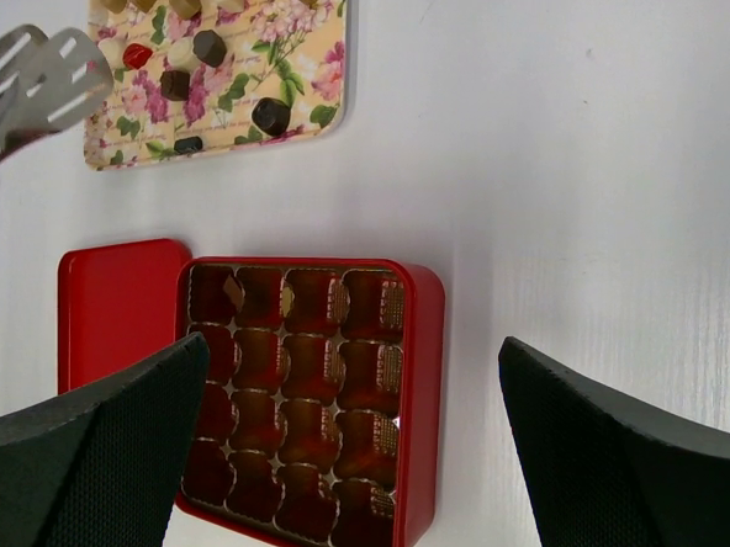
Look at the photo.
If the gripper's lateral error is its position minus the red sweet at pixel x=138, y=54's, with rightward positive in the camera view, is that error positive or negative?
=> Positive.
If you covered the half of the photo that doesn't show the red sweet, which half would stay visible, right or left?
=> Left.
